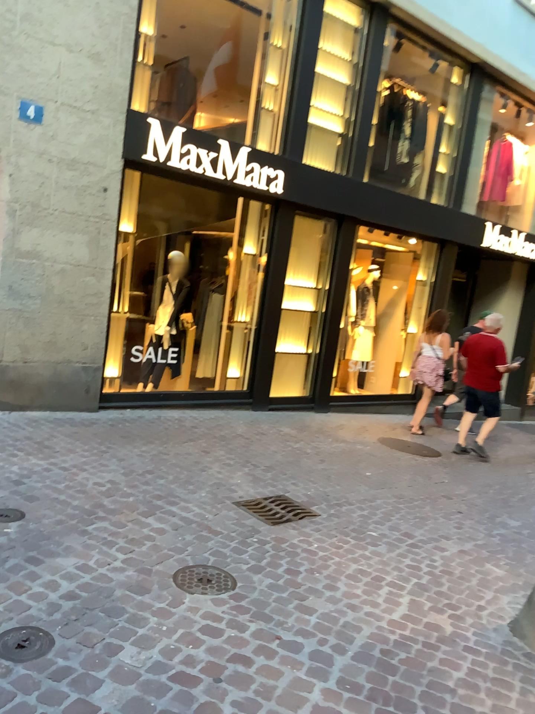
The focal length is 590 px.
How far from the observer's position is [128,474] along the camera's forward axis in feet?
13.3

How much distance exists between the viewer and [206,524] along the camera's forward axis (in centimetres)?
344

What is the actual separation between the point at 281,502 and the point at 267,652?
1.87 meters

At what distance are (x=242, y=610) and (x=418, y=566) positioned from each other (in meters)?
1.24

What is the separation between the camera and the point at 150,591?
2559 mm

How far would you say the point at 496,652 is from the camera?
2.47 metres

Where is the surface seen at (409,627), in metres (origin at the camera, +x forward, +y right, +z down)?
(2.57, 0.62, 1.21)

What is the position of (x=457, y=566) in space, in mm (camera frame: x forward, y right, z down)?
(3387, 1089, 1239)

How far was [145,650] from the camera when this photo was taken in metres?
2.13

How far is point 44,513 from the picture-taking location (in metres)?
3.17

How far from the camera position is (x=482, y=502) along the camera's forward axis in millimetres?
4719

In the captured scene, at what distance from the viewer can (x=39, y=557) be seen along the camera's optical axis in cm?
269

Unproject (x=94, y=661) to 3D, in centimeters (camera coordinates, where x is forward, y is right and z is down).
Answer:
(203, -59, 107)

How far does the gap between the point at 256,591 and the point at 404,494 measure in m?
2.22

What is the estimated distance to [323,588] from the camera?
2850 mm
